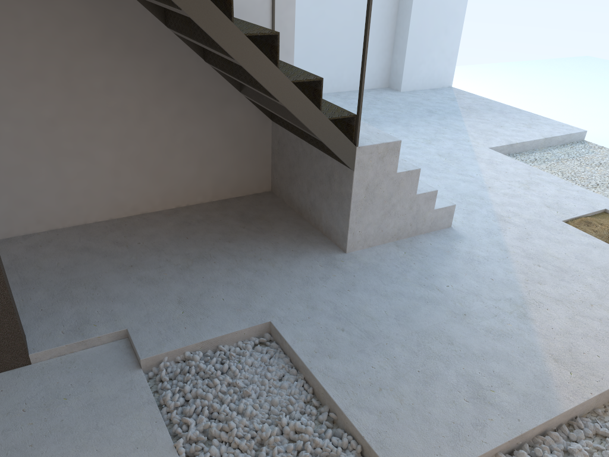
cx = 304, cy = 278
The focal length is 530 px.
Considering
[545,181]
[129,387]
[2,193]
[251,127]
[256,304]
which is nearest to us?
[129,387]

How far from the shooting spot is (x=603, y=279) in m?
3.37

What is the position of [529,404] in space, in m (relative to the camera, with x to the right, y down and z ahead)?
(1.03, 0.58, 2.41)

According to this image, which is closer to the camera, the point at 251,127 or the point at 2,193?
the point at 2,193

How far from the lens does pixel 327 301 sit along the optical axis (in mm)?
3037

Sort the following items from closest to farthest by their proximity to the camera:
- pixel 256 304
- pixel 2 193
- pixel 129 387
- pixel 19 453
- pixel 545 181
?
pixel 19 453, pixel 129 387, pixel 256 304, pixel 2 193, pixel 545 181

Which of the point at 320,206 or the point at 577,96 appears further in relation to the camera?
the point at 577,96

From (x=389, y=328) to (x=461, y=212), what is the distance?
1697 mm

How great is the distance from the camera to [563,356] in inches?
107

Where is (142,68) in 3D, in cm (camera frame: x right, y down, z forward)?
(-105, -136, 340)

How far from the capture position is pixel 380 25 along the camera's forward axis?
7.15 m

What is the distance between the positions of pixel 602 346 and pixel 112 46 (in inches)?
132

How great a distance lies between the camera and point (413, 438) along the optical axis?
2.22 metres

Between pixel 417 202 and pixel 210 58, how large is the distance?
66.3 inches

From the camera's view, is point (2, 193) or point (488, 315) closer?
point (488, 315)

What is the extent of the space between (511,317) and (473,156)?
2.75m

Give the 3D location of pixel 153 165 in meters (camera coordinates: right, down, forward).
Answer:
(-1.08, -0.80, 3.76)

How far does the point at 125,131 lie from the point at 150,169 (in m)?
0.32

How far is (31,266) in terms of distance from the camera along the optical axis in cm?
322

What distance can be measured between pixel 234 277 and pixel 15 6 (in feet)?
6.36

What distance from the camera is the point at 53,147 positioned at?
3377 mm

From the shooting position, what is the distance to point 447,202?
3.84 metres

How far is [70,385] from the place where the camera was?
2.48 metres
